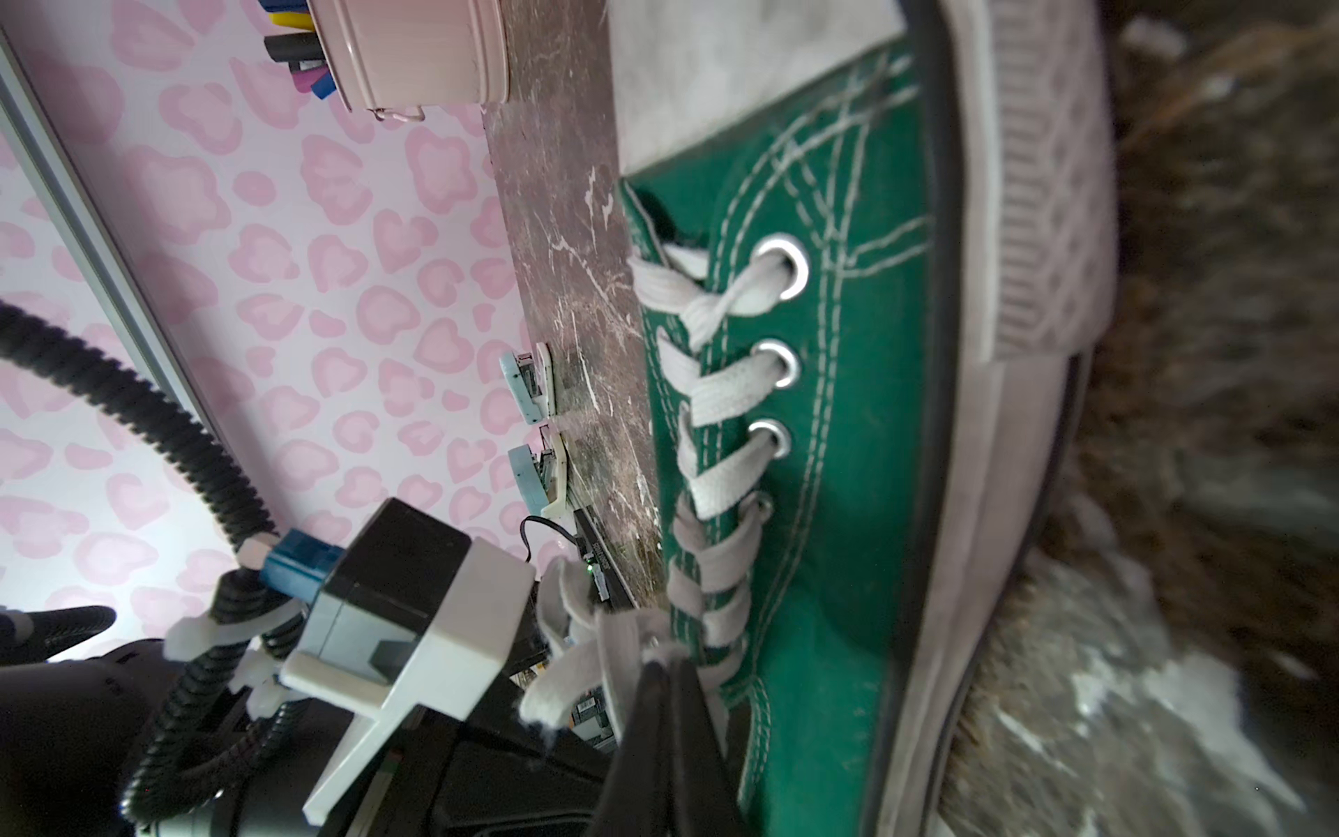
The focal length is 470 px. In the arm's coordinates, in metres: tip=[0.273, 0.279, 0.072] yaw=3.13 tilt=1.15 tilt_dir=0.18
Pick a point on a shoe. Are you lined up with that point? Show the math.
Shoe: at (867, 196)
Going straight down, the gripper lands at: (749, 643)
Offset right in the picture ≈ -0.006 m (measured in the arm's xy plane; from this camera angle, the point appears right of the landing spot)
Offset up in the picture ≈ 0.082 m
Picture right, in the arm's axes = (cos(yaw), sin(yaw)) = (cos(3.13), sin(3.13)) = (-1.000, 0.012)
Picture up, in the arm's axes = (-sin(yaw), cos(yaw)) = (-0.012, -1.000)
Move = offset right × picture right + offset up × picture up = -0.006 × (-1.000, 0.012) + 0.082 × (-0.012, -1.000) = (0.005, -0.082) m
Target = tip + move = (0.273, 0.279) + (0.005, -0.082) = (0.278, 0.197) m
Length of the move = √(0.005² + (-0.082)²) = 0.082 m
Lined up (within 0.02 m)? 0.082 ≥ 0.02, so no
